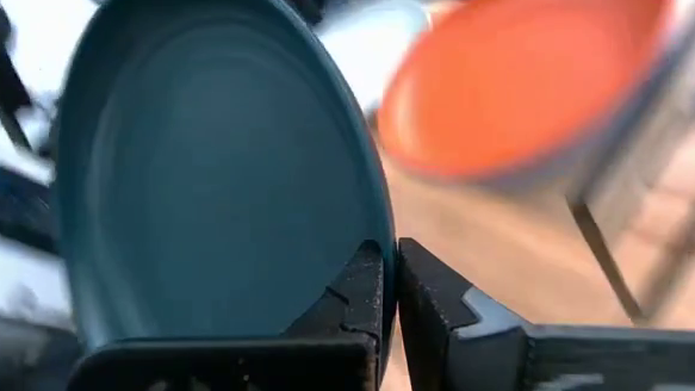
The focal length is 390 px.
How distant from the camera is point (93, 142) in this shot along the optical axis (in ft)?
0.64

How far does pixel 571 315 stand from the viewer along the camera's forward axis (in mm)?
323

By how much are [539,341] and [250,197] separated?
0.416 feet

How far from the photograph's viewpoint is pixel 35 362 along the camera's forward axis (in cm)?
50.6

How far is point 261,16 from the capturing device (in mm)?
131

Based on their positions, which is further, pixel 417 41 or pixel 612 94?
pixel 417 41

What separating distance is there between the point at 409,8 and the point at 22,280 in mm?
3359

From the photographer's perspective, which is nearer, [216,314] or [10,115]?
[216,314]

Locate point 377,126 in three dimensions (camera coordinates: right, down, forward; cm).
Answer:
(2.4, -5.5, 31.3)

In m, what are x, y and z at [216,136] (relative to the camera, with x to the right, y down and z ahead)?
(-0.053, -0.024, 0.157)

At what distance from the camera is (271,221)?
5.71 inches

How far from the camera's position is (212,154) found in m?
0.16

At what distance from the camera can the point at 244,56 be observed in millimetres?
143

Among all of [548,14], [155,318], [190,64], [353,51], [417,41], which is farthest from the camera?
[353,51]

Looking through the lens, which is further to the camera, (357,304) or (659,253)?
(659,253)

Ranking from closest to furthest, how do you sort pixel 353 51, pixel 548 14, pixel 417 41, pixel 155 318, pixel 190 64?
1. pixel 190 64
2. pixel 155 318
3. pixel 548 14
4. pixel 417 41
5. pixel 353 51

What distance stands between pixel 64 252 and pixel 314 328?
19.6 cm

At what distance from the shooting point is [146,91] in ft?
0.58

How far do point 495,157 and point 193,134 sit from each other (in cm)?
15.9

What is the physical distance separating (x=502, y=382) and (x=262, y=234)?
115 mm

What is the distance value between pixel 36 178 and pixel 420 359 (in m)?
3.38

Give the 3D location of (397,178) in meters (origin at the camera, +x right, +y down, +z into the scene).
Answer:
(0.072, -0.025, 0.555)

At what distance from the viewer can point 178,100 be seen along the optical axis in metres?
0.17
